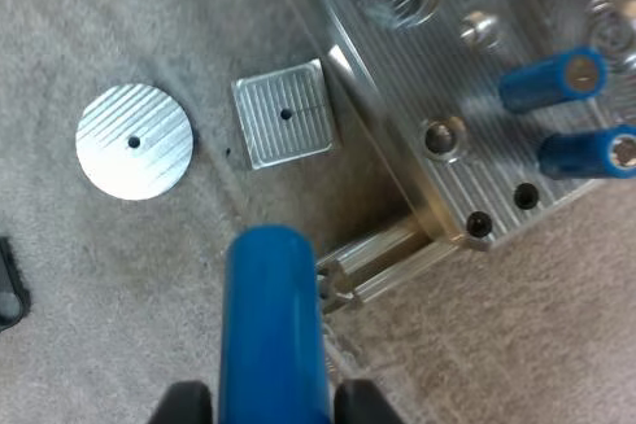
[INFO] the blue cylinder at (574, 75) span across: 0.016 metres
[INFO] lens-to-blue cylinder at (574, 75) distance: 0.270 metres
